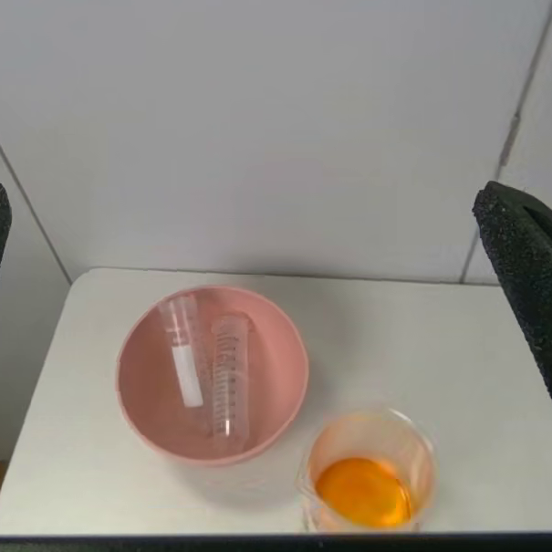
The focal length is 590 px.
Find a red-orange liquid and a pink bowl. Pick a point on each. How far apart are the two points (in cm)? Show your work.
Red-orange liquid: pixel (362, 491), depth ≈ 45.2 cm
Pink bowl: pixel (147, 393), depth ≈ 49.1 cm
Offset across the image ≈ 18.1 cm
Depth offset = 49.1 - 45.2 = 3.9 cm
Straight-line distance = √(offset across the image² + depth offset²) = √(18.1² + 3.9²) = 18.5 cm
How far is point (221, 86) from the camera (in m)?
0.42
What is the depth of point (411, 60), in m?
0.38
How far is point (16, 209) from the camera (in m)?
0.56
